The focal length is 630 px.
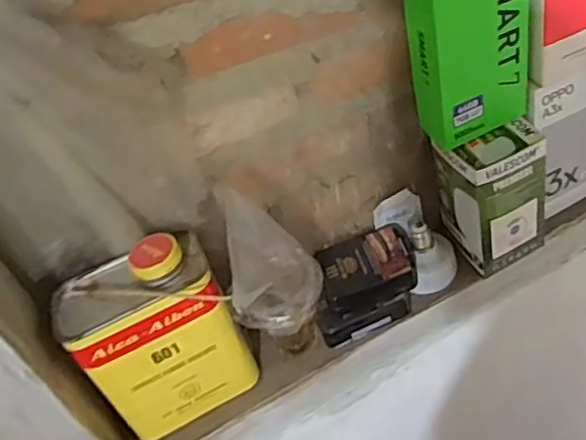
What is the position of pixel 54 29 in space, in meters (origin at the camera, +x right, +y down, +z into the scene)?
(-0.153, -0.129, 0.446)

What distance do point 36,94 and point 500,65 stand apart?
0.361 metres

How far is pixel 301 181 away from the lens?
65.0cm

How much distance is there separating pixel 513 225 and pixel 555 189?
0.273 feet

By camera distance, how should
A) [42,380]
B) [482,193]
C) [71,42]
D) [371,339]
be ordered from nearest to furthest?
[71,42] < [42,380] < [482,193] < [371,339]

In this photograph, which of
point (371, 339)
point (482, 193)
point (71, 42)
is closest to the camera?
point (71, 42)

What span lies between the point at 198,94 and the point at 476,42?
239 mm

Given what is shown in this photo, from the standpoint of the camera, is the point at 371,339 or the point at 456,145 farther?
the point at 371,339

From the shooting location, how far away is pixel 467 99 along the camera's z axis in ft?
1.755

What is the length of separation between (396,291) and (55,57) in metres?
0.359

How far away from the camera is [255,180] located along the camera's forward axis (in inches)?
24.71

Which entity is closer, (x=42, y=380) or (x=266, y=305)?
(x=42, y=380)

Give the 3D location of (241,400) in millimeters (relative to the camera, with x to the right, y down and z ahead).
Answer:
(-42, 167, 648)

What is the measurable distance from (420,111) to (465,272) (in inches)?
7.56

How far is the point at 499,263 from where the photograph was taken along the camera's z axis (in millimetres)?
644

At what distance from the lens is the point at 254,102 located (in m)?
0.579

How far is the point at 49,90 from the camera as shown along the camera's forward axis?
1.529 ft

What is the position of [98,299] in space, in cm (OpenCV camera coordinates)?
(-14.4, 5.7, 54.7)

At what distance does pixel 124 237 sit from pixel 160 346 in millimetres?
94

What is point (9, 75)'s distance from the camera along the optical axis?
45.2 cm

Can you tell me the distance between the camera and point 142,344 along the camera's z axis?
1.816ft

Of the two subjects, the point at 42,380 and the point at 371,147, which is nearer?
the point at 42,380

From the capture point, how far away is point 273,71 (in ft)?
1.869
